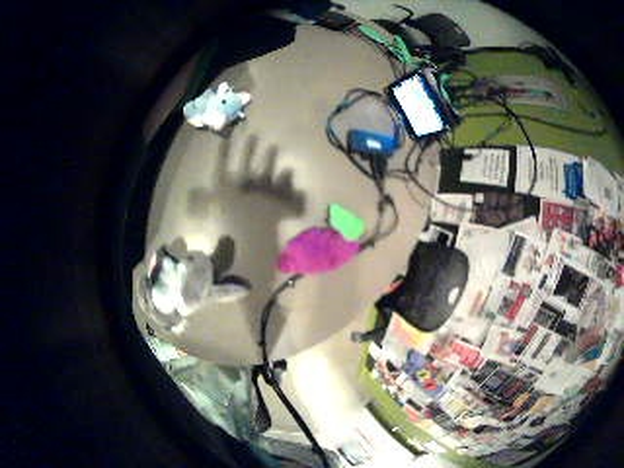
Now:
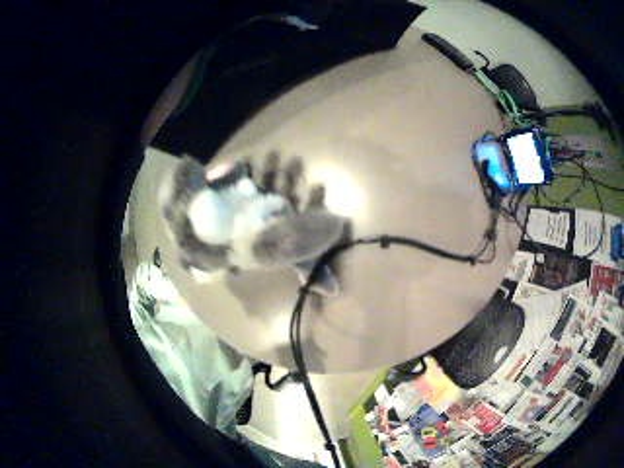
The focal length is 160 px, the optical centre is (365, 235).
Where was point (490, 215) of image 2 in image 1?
[375, 185]
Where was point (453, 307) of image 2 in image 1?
[353, 287]
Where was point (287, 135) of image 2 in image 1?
[162, 212]
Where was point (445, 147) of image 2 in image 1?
[284, 143]
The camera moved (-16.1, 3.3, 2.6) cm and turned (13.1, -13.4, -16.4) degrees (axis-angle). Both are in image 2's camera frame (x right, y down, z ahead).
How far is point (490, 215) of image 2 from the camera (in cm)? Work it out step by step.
Same point in image 1: (375, 185)
Lens distortion: too large to triangulate
Depth by eye ≈ 26.0 cm
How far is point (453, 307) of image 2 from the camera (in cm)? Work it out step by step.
Same point in image 1: (353, 287)
Lens distortion: too large to triangulate
Depth by eye ≈ 25.7 cm
